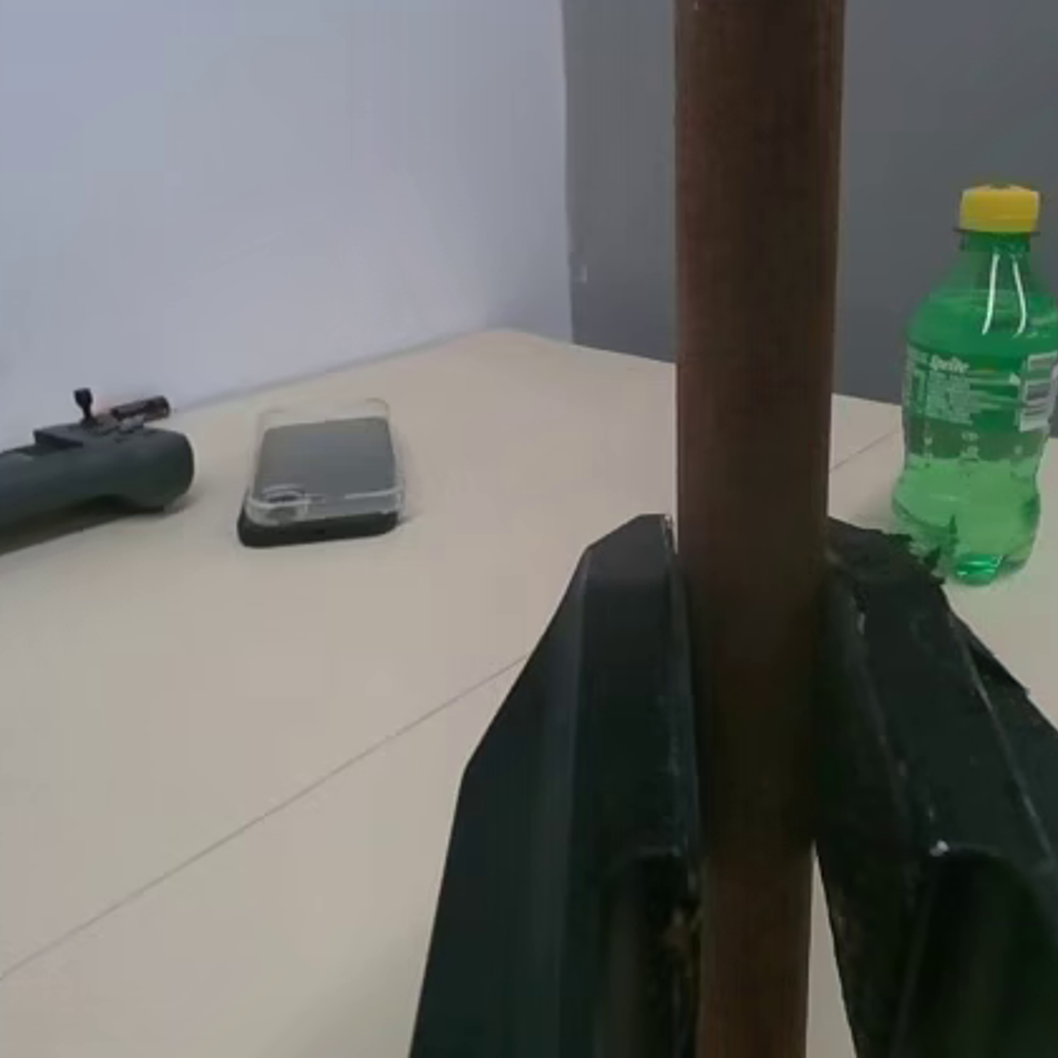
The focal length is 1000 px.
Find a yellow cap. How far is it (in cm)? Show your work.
Location: (991, 207)
Opposite edges: (961, 210), (1039, 210)
Apparent size = 1039 - 961 = 78 px
Real size ≈ 2.9 cm
Distance from the camera = focal length * real size / apparent size = 1000 * 2.9 / 78 = 37.2 cm
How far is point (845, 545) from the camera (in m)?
0.082
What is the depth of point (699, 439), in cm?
7.7
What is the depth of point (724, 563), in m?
0.078
